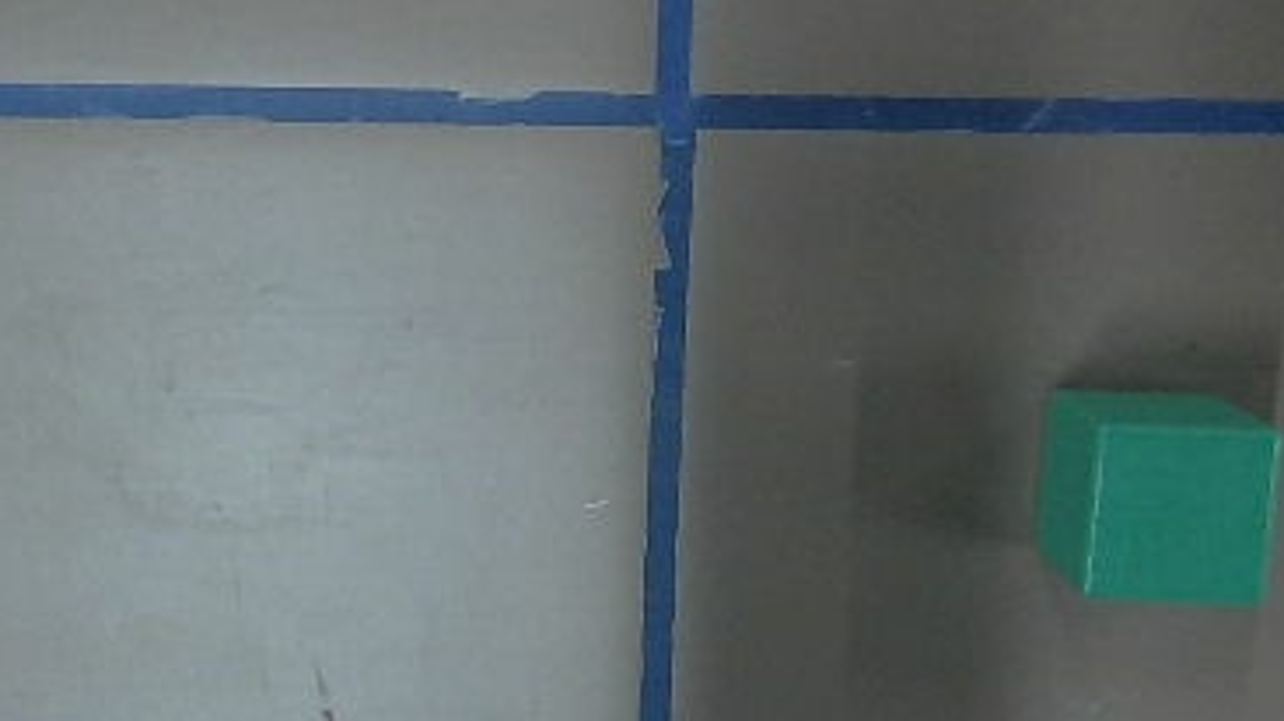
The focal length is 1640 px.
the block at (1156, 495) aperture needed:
0.063 m
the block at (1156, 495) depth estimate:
0.432 m
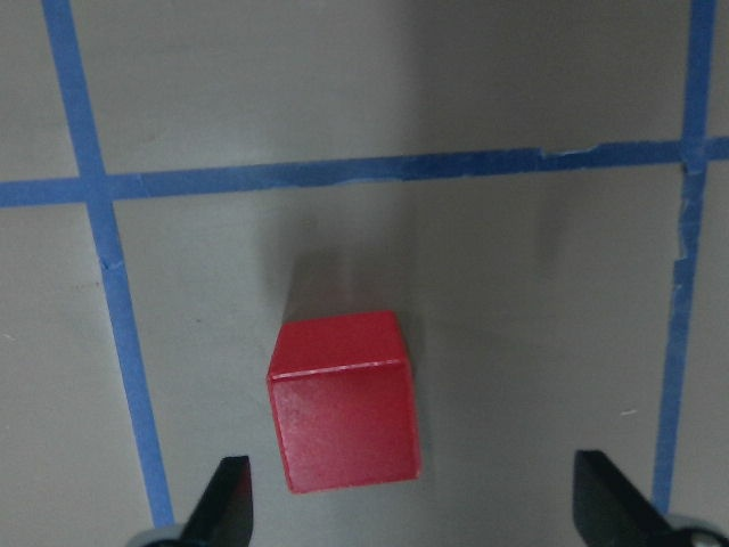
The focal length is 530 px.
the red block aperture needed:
0.047 m
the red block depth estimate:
0.176 m
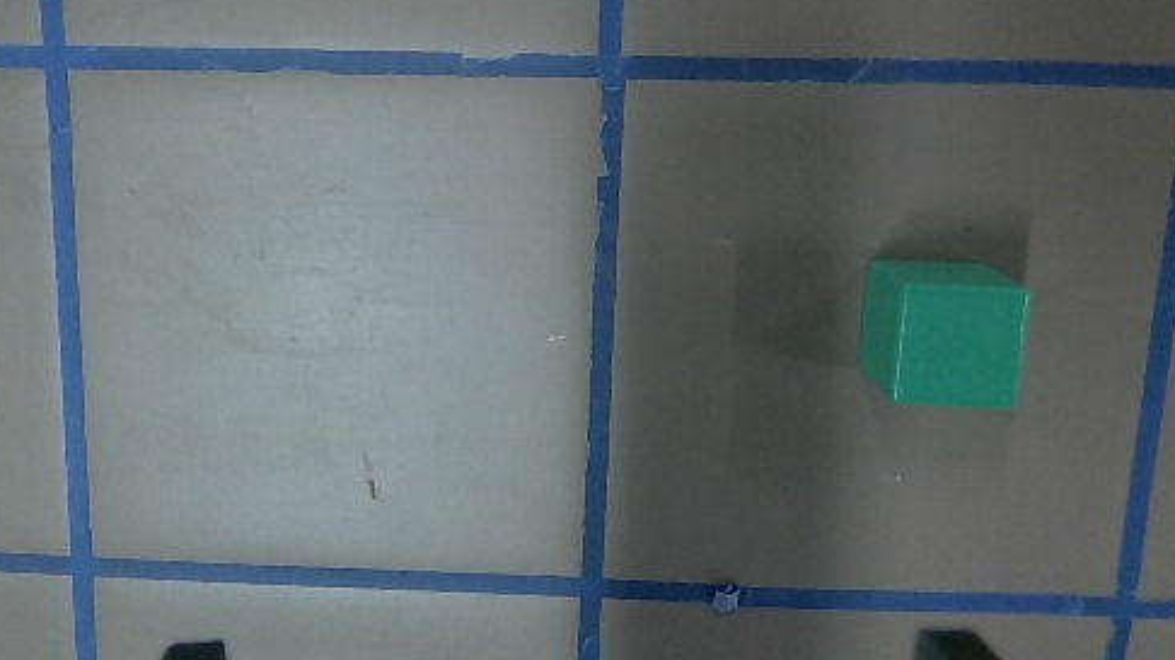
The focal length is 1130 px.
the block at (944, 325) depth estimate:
0.432 m
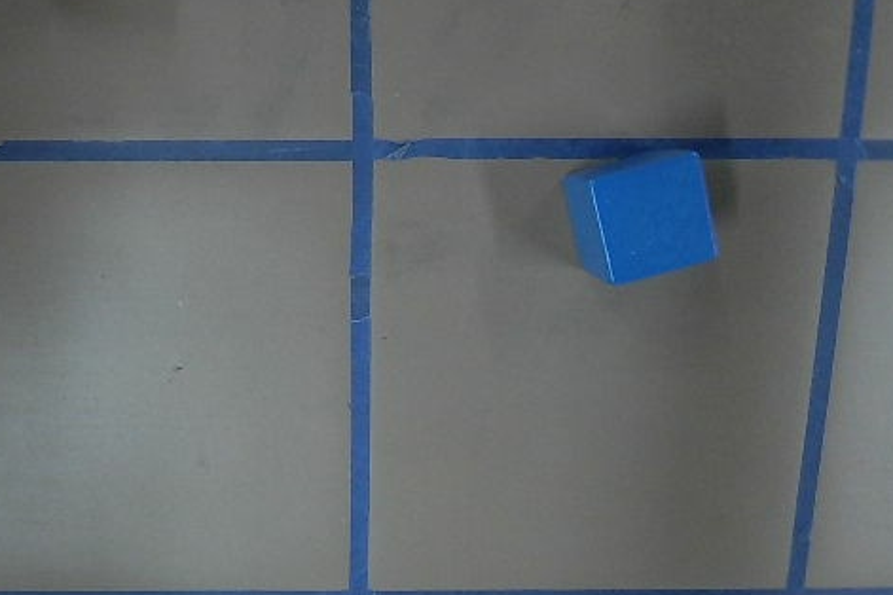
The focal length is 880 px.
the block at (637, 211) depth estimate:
0.385 m
